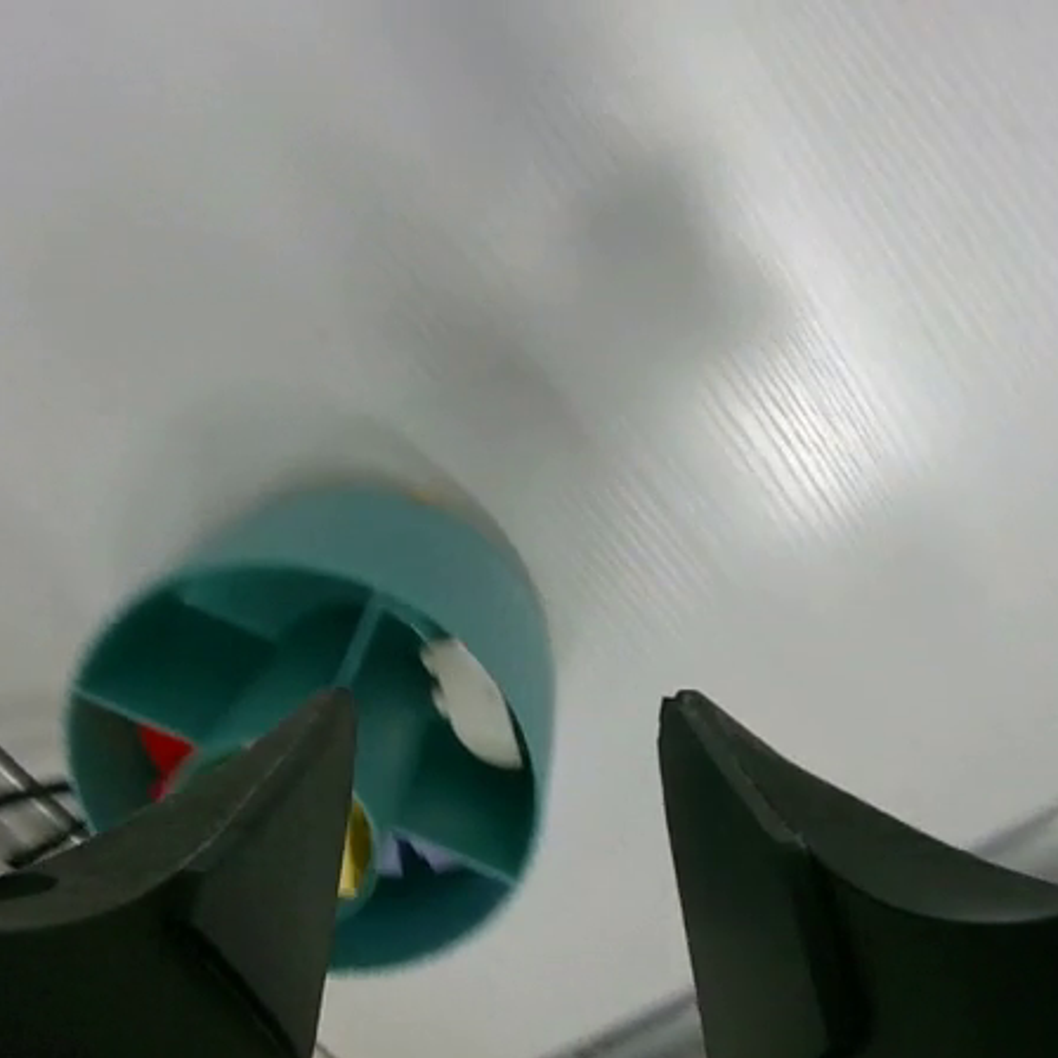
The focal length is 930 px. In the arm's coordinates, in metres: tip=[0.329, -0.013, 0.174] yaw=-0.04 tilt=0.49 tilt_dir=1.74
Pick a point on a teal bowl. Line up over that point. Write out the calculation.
Teal bowl: at (459, 556)
Where the gripper would land: (570, 438)
Error right in the image ≈ -0.034 m
Error up in the image ≈ -0.029 m
Image right, in the arm's axes = (cos(yaw), sin(yaw)) = (cos(-0.04), sin(-0.04)) = (0.999, -0.040)
Image up, in the arm's axes = (-sin(yaw), cos(yaw)) = (0.040, 0.999)
Move = error right × image right + error up × image up = -0.034 × (0.999, -0.040) + (-0.029) × (0.040, 0.999) = (-0.035, -0.028) m
Goal = tip + move = (0.329, -0.013) + (-0.035, -0.028) = (0.294, -0.041) m
Distance to move = √((-0.035)² + (-0.028)²) = 0.045 m
Lined up before moving (within 0.02 m)? 0.045 ≥ 0.02, so no
